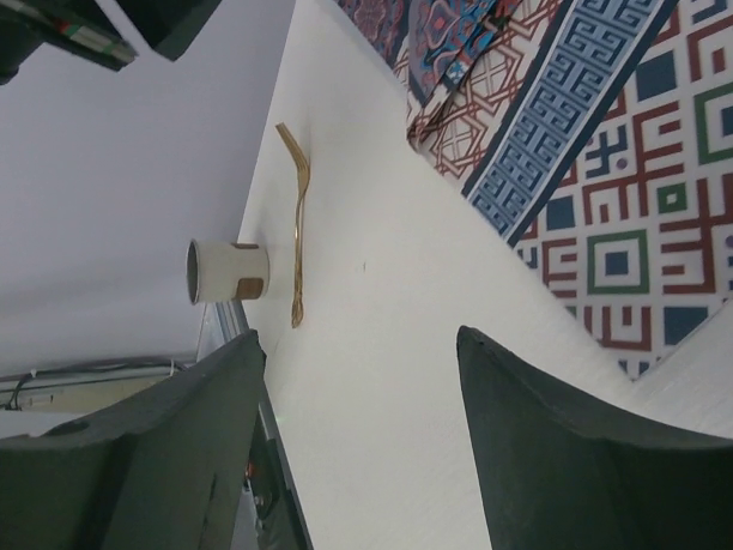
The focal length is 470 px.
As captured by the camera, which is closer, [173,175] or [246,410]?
[246,410]

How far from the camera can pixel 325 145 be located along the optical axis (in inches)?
16.79

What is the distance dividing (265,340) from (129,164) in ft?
0.98

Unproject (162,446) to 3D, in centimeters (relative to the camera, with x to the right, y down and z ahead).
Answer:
(-3.3, 2.7, 7.4)

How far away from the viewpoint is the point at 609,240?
0.19 meters

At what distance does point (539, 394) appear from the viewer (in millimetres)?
91

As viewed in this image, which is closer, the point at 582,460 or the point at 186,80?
the point at 582,460

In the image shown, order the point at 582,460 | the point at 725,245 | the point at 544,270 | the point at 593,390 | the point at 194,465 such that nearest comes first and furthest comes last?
the point at 582,460 < the point at 194,465 < the point at 725,245 < the point at 593,390 < the point at 544,270

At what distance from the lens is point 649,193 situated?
0.18 m

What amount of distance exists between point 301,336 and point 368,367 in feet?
0.44

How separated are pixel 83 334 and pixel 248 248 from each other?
44.0 cm

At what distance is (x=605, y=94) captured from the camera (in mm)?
191

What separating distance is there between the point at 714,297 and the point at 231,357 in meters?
0.16

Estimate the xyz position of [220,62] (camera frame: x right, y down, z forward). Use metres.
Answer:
(-0.178, -0.259, 0.570)

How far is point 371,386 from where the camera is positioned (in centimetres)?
35.7

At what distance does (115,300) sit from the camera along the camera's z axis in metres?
0.77

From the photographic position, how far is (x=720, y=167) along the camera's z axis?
0.16 metres

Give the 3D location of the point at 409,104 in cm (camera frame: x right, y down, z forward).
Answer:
(2.6, -10.3, 28.4)

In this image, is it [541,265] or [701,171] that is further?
[541,265]

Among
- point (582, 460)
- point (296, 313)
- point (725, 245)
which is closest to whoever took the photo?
point (582, 460)

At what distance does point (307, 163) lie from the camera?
454mm

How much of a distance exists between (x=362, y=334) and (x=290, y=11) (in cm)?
42.1

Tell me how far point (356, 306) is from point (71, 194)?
1.543ft
